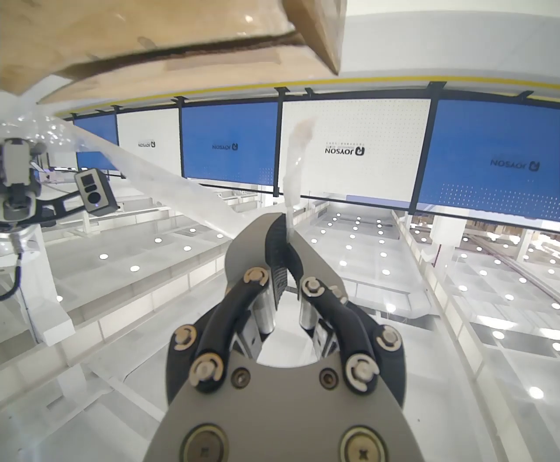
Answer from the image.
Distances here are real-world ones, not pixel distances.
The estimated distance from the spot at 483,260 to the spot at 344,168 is 22.7 feet.
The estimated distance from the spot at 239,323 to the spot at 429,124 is 7.8 feet.
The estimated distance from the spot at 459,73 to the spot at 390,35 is 2.5 feet.
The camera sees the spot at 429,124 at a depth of 5.9 feet.
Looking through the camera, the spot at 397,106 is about 6.1 feet away.
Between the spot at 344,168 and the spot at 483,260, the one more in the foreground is the spot at 344,168.
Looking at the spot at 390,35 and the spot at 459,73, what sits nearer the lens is the spot at 390,35.
